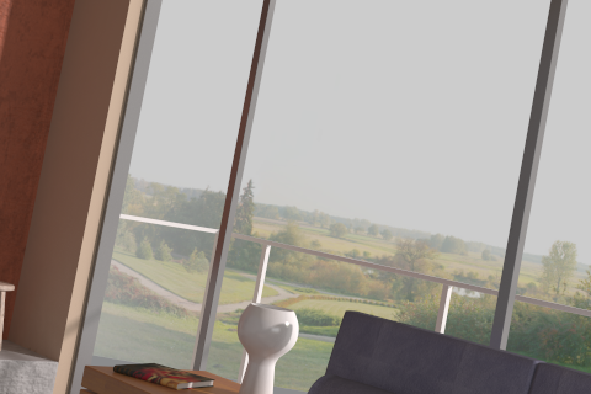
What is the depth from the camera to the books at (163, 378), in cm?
404.8
